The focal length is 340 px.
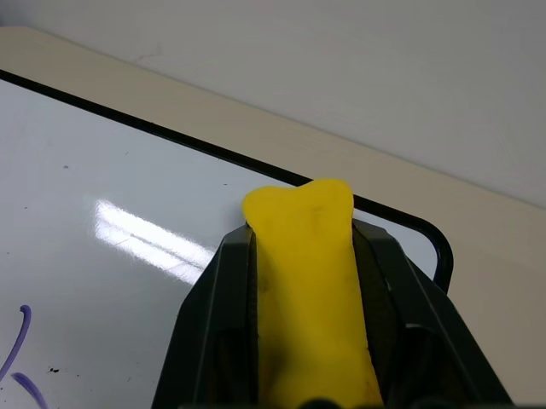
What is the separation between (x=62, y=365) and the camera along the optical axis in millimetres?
98

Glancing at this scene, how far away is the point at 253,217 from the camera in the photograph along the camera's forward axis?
0.098 metres

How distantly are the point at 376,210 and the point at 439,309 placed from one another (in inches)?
2.70

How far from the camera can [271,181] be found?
12.8cm

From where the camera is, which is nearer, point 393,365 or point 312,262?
point 393,365

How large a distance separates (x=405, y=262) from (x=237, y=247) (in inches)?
1.51

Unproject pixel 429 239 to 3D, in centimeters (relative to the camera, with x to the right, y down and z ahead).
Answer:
(5.8, 1.3, 12.0)

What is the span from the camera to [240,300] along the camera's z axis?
6.4 centimetres

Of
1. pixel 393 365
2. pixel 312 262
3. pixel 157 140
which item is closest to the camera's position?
pixel 393 365

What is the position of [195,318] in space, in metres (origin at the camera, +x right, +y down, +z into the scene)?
(-0.014, 0.022, 0.064)

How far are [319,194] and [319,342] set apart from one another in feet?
0.136

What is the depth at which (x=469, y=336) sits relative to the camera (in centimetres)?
6.1

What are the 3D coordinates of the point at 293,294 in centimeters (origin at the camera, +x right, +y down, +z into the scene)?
(0.7, 2.3, 8.6)

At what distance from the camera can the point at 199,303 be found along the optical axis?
6.7 cm

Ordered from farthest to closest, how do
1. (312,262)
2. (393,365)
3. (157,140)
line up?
(157,140)
(312,262)
(393,365)

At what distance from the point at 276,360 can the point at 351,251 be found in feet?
0.109

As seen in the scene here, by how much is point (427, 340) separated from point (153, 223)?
0.297 ft

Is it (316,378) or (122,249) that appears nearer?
(316,378)

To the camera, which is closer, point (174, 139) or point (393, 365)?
point (393, 365)

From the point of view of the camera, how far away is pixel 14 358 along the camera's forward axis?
9.9 cm

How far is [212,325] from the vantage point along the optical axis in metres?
0.061

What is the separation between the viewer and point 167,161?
0.420 ft
